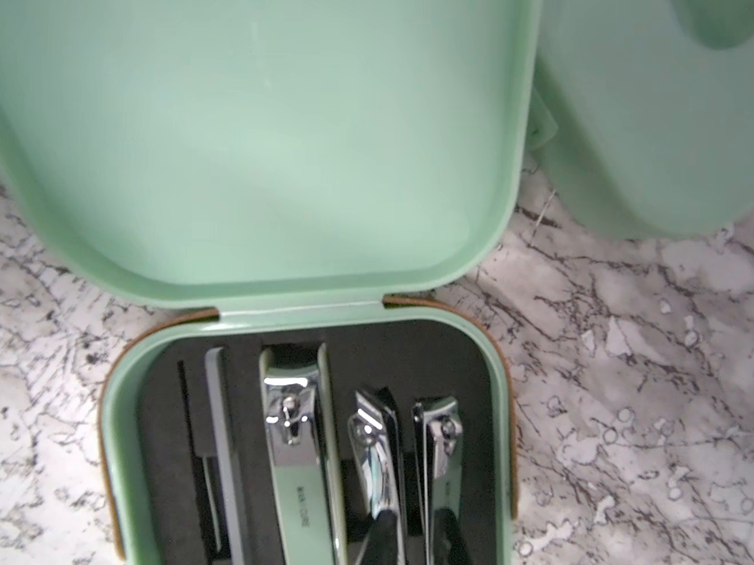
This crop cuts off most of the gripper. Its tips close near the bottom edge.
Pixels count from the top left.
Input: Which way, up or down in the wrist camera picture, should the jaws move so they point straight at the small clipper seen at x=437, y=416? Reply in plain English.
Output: Up, as the camera sees it.
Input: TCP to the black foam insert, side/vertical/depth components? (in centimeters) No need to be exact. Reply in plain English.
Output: I'd say 0 cm to the left, 3 cm up and 3 cm forward.
